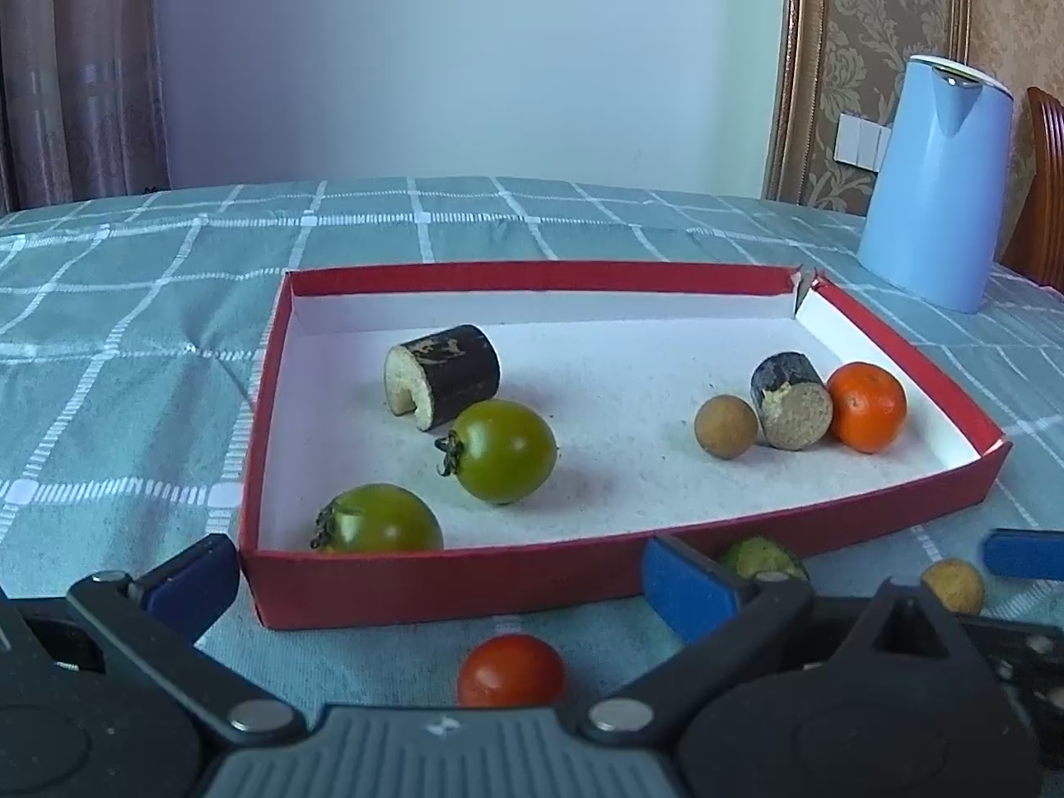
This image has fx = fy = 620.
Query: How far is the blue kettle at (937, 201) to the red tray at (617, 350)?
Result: 40.6cm.
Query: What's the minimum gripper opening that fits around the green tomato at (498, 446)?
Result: 3.6cm.
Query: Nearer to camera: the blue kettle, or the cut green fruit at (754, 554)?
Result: The cut green fruit.
